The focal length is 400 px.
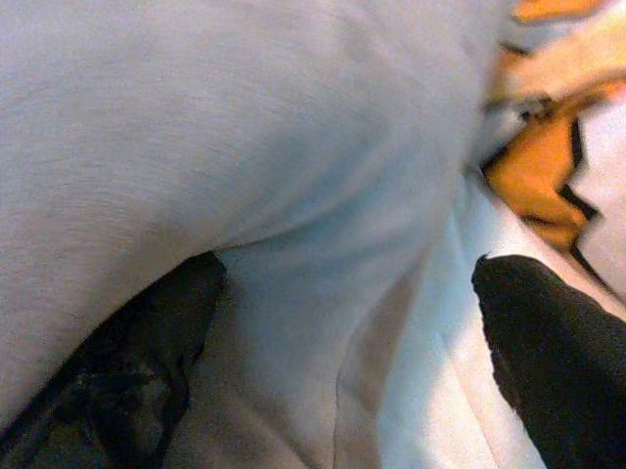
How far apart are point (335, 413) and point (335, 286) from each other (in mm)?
41

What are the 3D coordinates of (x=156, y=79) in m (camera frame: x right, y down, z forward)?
(-0.026, -0.025, 0.066)

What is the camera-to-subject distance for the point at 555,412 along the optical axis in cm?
6.9

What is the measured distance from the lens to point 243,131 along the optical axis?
0.070m

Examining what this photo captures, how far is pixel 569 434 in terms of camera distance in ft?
0.213

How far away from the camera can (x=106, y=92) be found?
63 mm

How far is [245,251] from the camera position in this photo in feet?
0.343

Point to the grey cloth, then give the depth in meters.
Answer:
[244, 146], 0.070 meters

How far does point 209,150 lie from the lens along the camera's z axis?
6.7 centimetres

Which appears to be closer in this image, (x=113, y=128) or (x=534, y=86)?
(x=113, y=128)

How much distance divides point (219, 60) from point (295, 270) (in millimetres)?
61

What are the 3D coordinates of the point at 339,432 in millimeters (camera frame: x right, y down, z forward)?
(8, 63, 125)

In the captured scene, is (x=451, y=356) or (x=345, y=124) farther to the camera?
(x=451, y=356)

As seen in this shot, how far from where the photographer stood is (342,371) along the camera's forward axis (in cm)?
13.0

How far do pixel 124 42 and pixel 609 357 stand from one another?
3.64 inches

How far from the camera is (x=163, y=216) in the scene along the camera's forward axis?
64mm

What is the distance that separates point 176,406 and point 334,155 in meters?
0.059

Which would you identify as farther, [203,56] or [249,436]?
[249,436]
